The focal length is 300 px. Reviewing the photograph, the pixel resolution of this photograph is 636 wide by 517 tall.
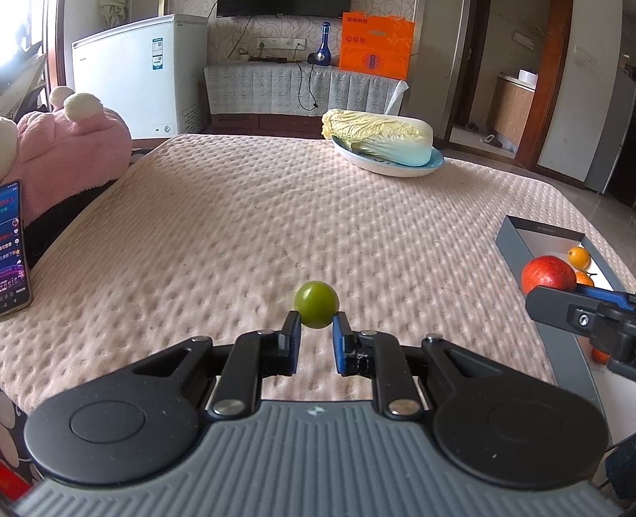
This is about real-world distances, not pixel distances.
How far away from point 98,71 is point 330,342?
206.0cm

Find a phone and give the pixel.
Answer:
[12, 247]

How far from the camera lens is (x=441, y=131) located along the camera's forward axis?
2041 millimetres

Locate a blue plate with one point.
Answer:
[392, 169]

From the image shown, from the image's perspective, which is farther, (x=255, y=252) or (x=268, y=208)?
(x=268, y=208)

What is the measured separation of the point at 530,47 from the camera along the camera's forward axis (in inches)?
88.43

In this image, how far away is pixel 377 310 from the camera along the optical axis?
24.6cm

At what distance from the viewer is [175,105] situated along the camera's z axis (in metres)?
1.436

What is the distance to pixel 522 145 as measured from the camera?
220.6cm

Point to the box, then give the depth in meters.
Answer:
(516,238), 0.288 meters

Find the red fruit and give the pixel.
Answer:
[548,274]

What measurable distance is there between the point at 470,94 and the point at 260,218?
3581mm

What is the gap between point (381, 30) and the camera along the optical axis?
51.14 inches

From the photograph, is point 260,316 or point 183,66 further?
point 183,66

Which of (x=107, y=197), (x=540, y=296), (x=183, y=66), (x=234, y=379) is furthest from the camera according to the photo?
(x=183, y=66)

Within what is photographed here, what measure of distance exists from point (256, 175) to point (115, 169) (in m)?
0.213

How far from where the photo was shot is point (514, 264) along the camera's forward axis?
0.955 ft

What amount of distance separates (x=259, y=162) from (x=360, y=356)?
41.2 cm

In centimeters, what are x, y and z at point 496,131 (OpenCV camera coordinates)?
(211.0, -139.3, 283.7)

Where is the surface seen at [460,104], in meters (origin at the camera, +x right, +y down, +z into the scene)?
(1.695, -1.718, 2.929)

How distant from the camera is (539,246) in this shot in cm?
33.1

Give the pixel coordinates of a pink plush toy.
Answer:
(67,155)

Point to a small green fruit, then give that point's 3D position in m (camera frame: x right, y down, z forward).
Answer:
(317,304), at (0.000, 0.029, 0.155)
